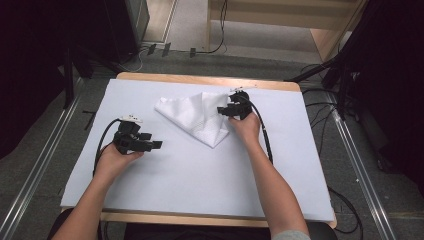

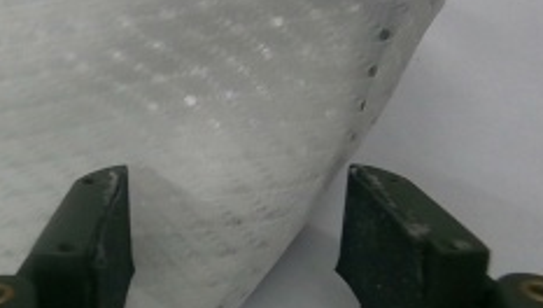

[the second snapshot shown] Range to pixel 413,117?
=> about 14.5 centimetres
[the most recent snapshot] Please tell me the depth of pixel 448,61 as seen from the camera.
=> about 15.5 centimetres
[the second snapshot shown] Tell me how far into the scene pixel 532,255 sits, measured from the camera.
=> about 12.3 centimetres
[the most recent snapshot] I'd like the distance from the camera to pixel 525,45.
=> about 15.5 centimetres
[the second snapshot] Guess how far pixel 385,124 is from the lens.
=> about 14.0 centimetres
